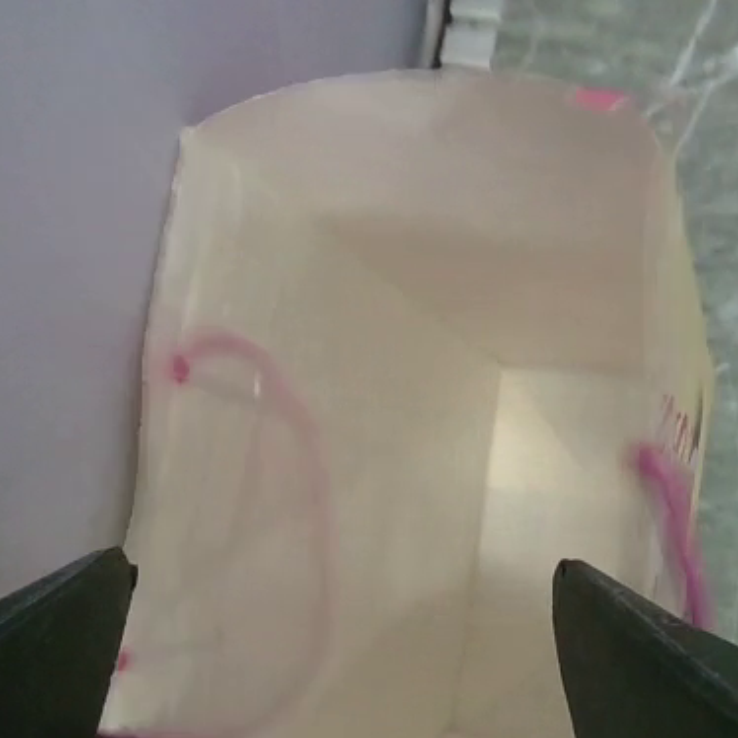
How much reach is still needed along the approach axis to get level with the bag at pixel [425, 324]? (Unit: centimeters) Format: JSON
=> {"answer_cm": 20.0}
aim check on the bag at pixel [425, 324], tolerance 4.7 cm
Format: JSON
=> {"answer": false}
